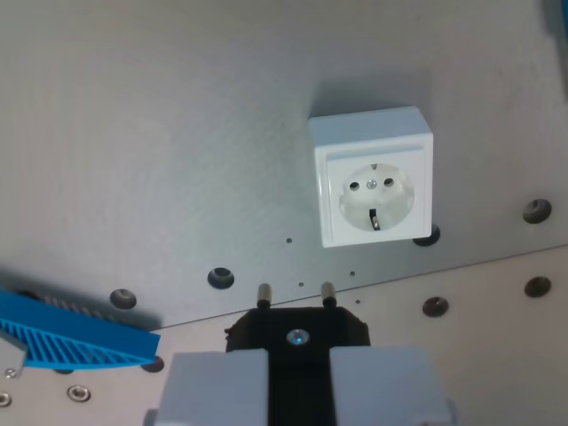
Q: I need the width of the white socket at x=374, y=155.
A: 6.2 centimeters
